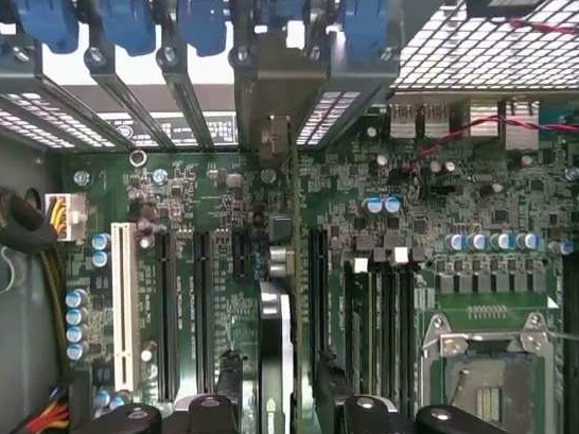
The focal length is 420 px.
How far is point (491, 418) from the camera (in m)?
0.230
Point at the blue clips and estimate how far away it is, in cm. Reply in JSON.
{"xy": [203, 13], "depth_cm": 10.3}
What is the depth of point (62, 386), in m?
0.202
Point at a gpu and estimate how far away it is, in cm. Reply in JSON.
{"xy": [274, 343], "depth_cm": 15.6}
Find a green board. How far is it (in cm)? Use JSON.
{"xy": [473, 193], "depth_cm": 23.0}
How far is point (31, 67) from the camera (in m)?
0.115
